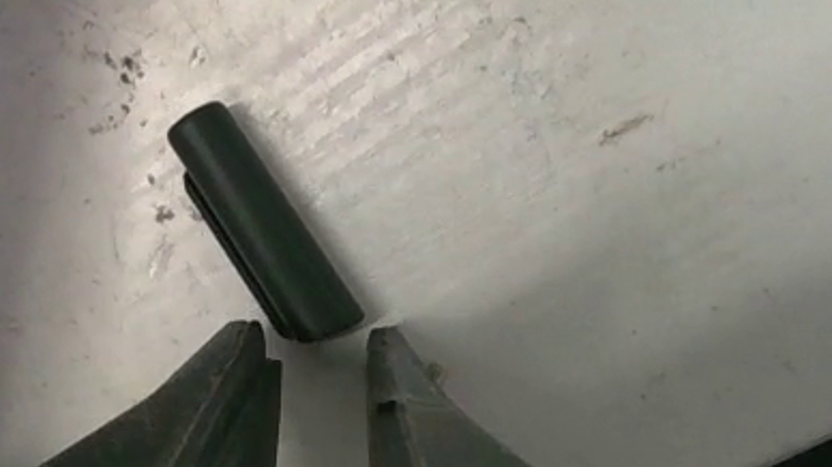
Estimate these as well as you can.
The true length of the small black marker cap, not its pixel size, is 0.042 metres.
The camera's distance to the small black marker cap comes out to 0.145 metres.
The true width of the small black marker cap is 0.013 metres.
